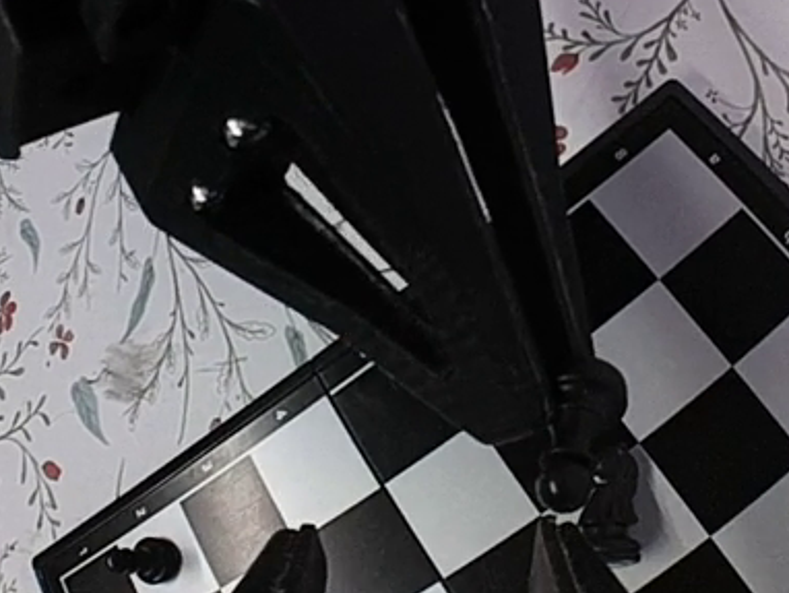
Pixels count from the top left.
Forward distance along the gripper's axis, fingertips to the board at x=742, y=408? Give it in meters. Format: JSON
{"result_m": 0.061}
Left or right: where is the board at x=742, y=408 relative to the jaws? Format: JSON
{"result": "right"}
